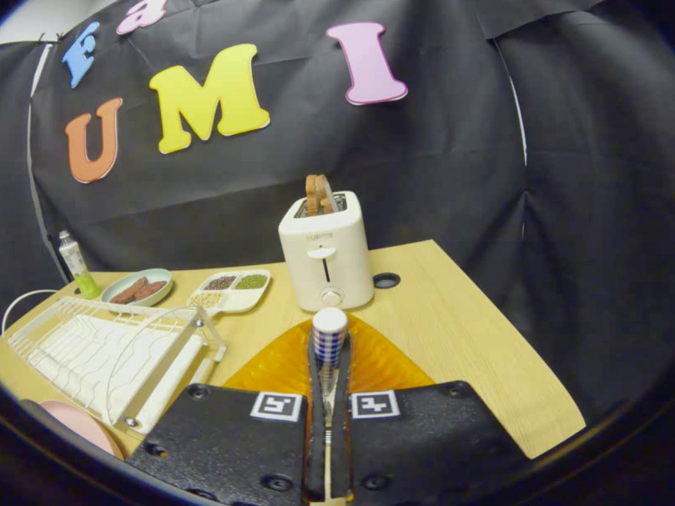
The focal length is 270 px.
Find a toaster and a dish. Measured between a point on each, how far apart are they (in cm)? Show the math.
Toaster: at (324, 239), depth ≈ 36.1 cm
Dish: at (157, 275), depth ≈ 59.6 cm
Gap across the image ≈ 47.9 cm
Depth gap = 59.6 − 36.1 = 23.5 cm
Distance = √(gap across the image² + depth gap²) = √(47.9² + 23.5²) = 53.4 cm
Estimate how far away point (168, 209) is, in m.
0.676
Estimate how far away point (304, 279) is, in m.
0.381
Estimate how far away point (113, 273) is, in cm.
66.8
